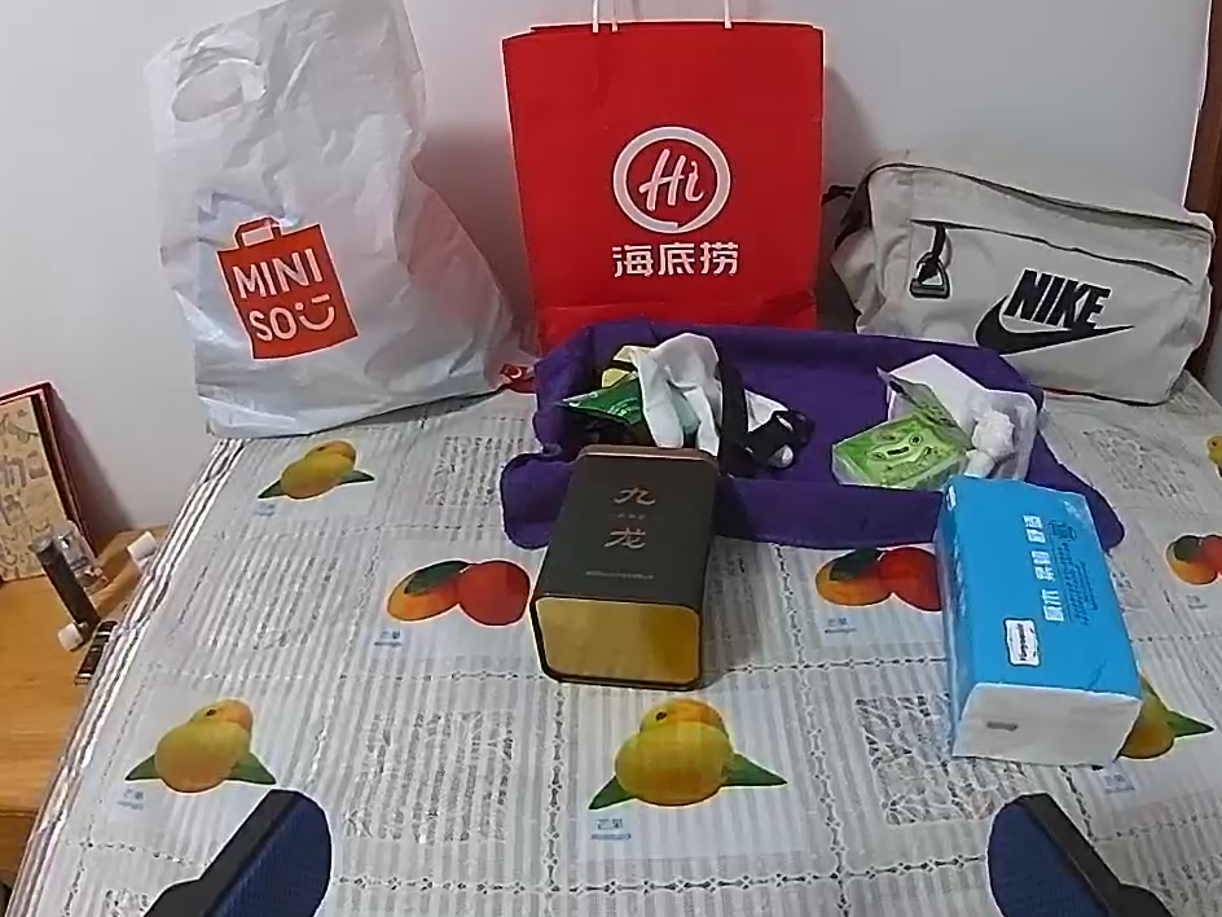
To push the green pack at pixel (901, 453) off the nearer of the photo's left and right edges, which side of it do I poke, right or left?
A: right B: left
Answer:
B
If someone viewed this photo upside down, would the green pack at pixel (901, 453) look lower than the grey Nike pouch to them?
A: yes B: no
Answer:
B
